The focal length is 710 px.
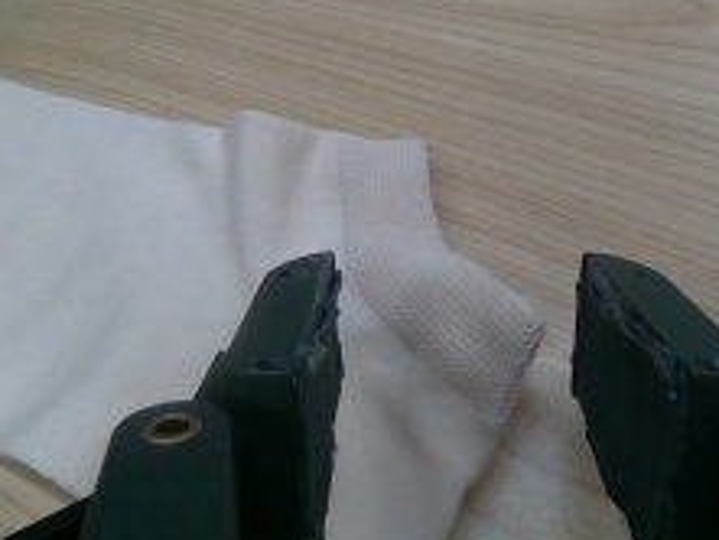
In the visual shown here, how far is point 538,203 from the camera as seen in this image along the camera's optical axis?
0.463 feet

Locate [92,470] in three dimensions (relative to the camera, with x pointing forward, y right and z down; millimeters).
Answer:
(122, -45, 34)

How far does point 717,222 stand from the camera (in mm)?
132

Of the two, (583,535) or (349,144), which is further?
(349,144)

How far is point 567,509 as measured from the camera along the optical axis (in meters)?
0.112

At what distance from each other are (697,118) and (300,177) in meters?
0.084

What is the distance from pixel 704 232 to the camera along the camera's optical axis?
131 millimetres

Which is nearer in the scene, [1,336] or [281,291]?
[281,291]

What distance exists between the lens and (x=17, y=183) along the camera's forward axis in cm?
16.3

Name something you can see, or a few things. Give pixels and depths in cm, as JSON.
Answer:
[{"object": "ribbed cuff", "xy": [414, 258], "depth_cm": 12.4}]

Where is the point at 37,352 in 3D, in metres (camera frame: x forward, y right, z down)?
(0.141, -0.062, 0.016)

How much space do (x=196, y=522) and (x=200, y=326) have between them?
0.078 meters

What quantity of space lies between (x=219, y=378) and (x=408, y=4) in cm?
13.2

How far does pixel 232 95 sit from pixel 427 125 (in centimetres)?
4.9

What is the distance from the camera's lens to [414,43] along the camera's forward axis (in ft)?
0.556

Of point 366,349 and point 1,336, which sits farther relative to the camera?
point 1,336

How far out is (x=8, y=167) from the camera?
0.542 feet

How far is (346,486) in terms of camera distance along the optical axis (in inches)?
4.75
